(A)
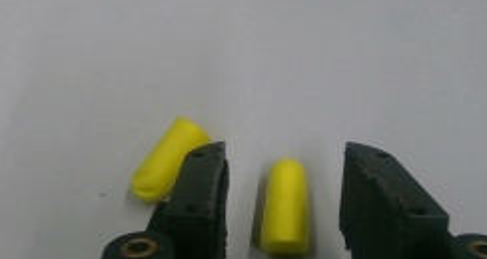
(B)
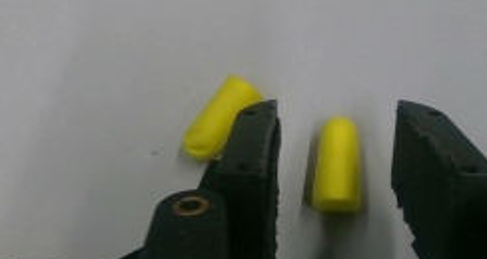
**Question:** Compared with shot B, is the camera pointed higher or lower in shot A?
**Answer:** higher

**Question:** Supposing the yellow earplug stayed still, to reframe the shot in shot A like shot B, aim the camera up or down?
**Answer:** down

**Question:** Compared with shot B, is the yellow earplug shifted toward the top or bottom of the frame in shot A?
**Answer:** bottom

